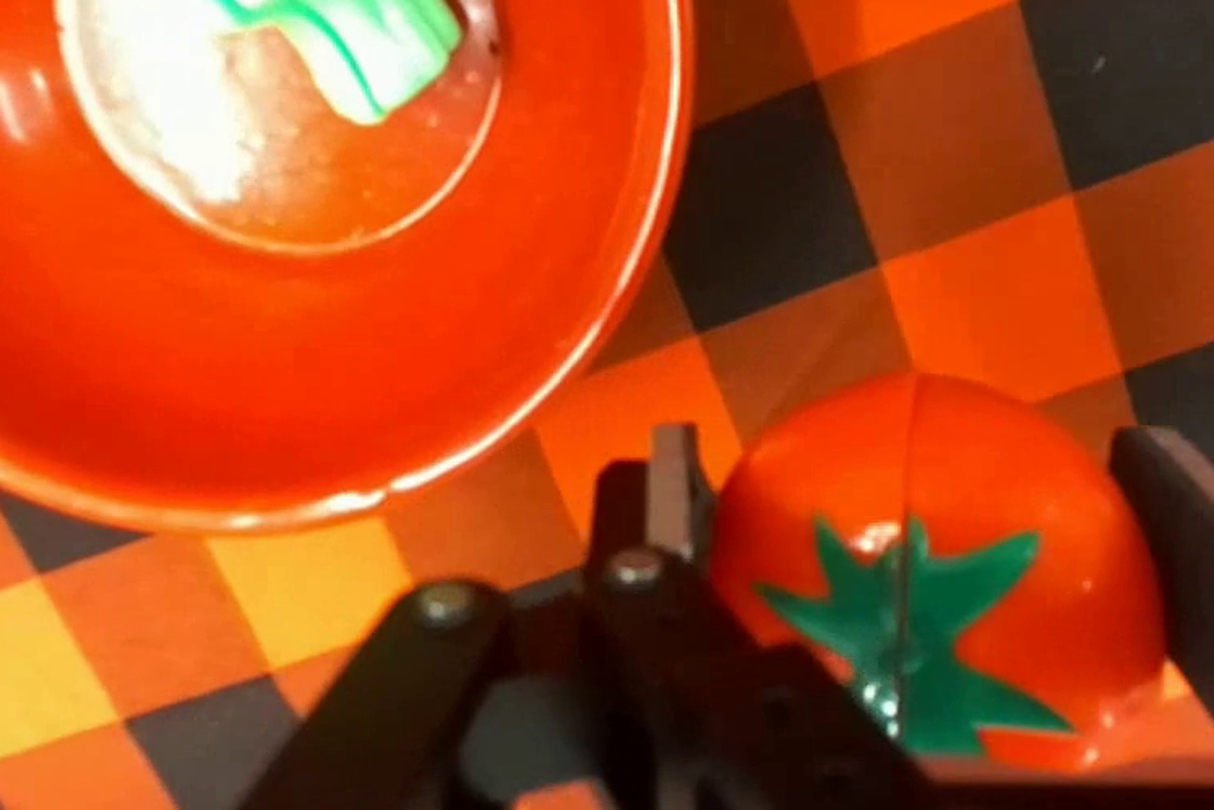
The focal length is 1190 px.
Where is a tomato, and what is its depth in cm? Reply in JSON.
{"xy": [924, 528], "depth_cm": 14.2}
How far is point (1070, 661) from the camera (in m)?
0.140
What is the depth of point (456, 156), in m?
0.242
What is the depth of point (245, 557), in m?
0.286
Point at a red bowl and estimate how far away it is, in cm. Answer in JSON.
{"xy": [182, 379], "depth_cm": 23.1}
